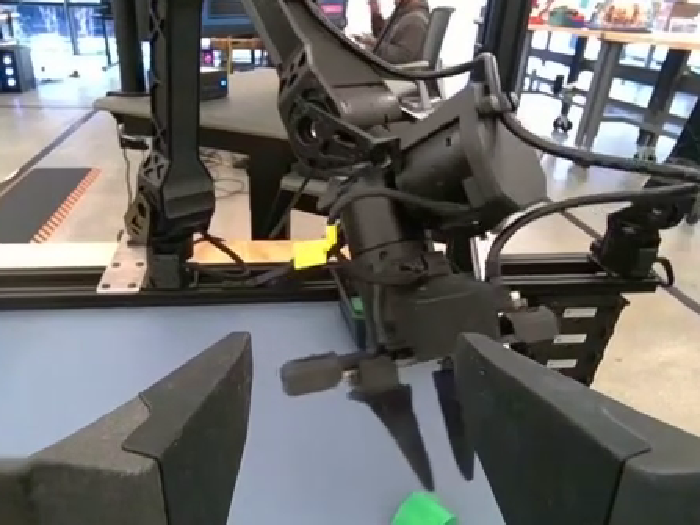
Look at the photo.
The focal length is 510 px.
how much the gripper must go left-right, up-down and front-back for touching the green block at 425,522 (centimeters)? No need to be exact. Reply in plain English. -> That's 7 cm right, 22 cm down and 17 cm forward.
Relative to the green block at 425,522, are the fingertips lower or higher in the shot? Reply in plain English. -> The fingertips are higher in the shot.
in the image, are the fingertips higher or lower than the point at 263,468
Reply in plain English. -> The fingertips are higher in the image.
